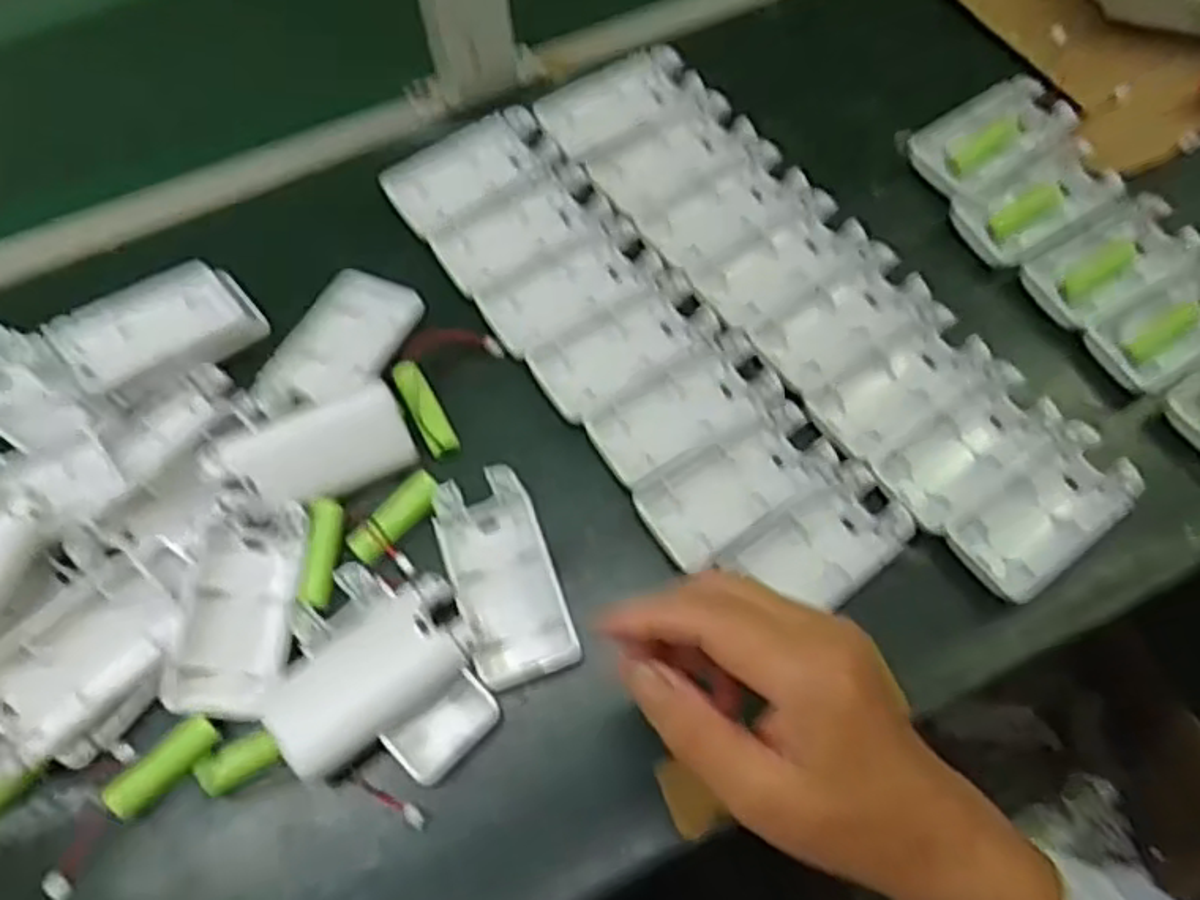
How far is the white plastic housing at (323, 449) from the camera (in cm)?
42.3
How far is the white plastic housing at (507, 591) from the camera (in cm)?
41.6
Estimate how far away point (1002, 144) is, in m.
0.487
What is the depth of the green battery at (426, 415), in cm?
44.9
